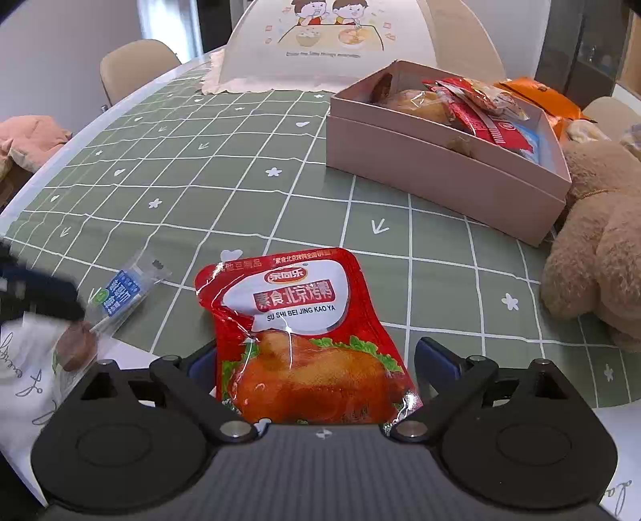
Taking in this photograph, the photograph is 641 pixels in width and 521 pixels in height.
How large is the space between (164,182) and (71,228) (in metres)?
0.11

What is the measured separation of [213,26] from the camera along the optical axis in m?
2.54

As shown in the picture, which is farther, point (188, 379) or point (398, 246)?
point (398, 246)

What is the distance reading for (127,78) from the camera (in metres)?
0.74

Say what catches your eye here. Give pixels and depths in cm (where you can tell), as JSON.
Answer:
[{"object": "brown teddy bear", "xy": [601, 249]}, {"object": "red roast-duck snack packet", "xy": [296, 333], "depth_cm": 12.7}, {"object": "pink snack box", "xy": [432, 168], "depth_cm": 20.6}, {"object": "white food cover", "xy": [340, 40], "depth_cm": 35.9}, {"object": "orange packet", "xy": [537, 94], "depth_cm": 26.7}]

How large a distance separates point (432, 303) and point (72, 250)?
0.30 metres

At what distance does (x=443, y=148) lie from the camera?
190 mm

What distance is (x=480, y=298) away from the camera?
0.17 metres

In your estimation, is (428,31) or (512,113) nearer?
(512,113)

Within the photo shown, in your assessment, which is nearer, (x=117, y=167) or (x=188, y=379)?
(x=188, y=379)

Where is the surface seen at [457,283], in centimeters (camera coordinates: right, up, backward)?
(8.7, -0.9, -18.0)

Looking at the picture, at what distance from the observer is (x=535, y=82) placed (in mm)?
271

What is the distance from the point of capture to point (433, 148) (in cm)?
19.4

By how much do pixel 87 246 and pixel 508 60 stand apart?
2278 millimetres

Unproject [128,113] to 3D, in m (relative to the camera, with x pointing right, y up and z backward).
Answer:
(-0.354, 0.283, -0.401)

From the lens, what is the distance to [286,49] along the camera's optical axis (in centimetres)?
37.8

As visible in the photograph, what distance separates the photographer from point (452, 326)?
16.2cm

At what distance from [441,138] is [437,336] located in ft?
0.45
